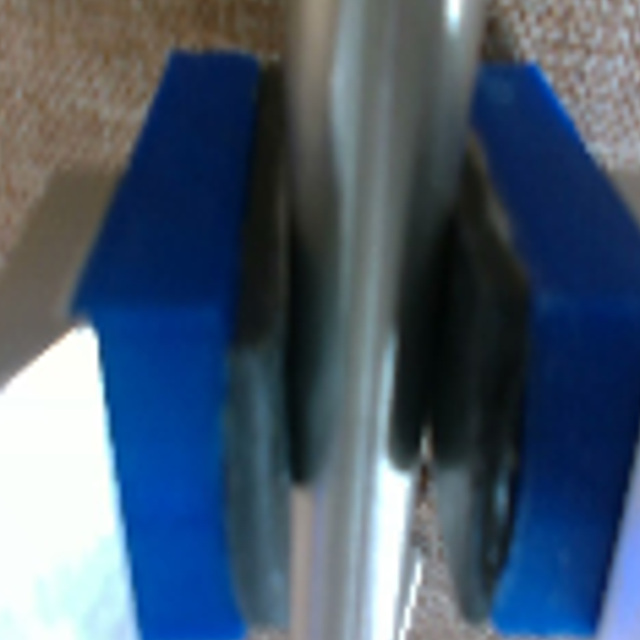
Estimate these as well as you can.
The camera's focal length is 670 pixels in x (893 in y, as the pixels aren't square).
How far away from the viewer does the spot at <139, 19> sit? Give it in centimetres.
9.4 centimetres
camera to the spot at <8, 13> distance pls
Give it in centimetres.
9.6 centimetres
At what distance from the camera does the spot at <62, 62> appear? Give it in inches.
3.9 inches
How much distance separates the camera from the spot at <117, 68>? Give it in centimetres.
9.8 centimetres
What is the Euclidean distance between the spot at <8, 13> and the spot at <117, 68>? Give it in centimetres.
1.6 centimetres
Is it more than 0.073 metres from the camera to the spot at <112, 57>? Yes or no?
yes
